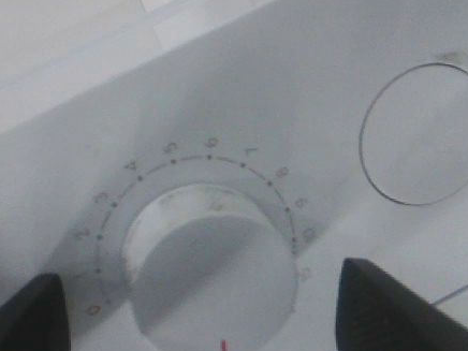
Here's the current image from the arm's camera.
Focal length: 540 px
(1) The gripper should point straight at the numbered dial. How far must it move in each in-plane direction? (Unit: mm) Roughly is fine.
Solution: right: 4, up: 11
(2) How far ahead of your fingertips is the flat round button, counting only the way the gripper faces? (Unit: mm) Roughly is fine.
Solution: 22
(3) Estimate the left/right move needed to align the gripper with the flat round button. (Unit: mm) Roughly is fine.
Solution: right: 58
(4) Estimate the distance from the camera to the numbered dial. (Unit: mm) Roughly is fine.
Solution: 113
